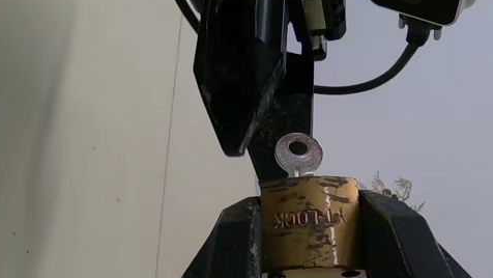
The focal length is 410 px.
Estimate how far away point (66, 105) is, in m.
0.29
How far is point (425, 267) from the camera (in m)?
0.07
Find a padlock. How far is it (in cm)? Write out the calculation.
Pixel: (310, 212)
Endpoints: (262, 208), (357, 207)
Span in the image = √((357 - 262)² + (208 - 207)²) = 95 px
Physical span ≈ 2.2 cm
Depth = focal length · physical span / span in the image = 410 · 2.2 / 95 = 9.5 cm
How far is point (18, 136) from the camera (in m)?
0.24
